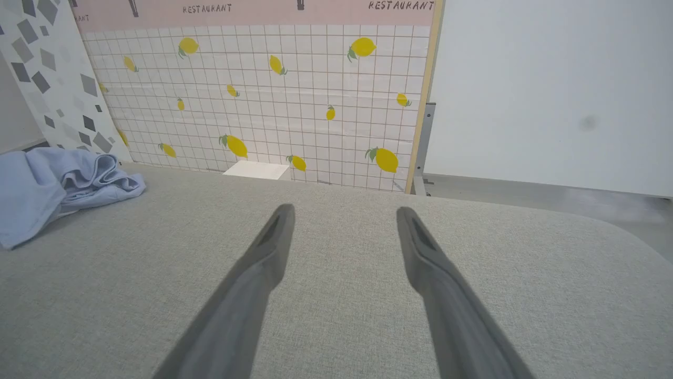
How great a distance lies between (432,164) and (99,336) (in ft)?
3.58

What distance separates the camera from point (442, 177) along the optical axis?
3.641 feet

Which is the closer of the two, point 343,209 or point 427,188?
point 343,209

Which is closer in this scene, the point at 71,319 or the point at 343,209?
the point at 71,319

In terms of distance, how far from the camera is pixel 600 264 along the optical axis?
309 millimetres

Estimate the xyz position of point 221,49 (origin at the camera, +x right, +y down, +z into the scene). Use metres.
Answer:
(-0.388, -0.462, 0.847)

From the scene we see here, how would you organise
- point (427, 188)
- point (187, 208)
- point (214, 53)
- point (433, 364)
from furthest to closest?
point (427, 188) > point (214, 53) > point (187, 208) > point (433, 364)

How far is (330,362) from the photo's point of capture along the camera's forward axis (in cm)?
20.6

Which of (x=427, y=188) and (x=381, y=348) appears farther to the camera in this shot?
(x=427, y=188)

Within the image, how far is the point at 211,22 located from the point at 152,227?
76.1cm

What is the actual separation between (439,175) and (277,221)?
1111mm

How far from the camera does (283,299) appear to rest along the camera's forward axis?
25.3cm

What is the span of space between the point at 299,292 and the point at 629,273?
39.4 centimetres

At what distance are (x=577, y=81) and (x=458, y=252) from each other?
37.36 inches

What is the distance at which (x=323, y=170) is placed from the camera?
1003 mm

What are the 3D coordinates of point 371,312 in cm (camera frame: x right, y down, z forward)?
(3.2, 11.7, 24.2)

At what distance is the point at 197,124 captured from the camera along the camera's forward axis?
101.7cm

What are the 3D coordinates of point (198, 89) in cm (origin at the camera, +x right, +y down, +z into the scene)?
(-51.1, -36.4, 93.7)

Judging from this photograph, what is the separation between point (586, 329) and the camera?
0.763ft

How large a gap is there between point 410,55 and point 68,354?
2.887 feet

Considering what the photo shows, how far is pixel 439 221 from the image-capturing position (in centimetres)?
37.1

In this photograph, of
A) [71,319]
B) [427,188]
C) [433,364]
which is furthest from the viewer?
[427,188]

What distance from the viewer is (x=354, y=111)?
0.86 metres
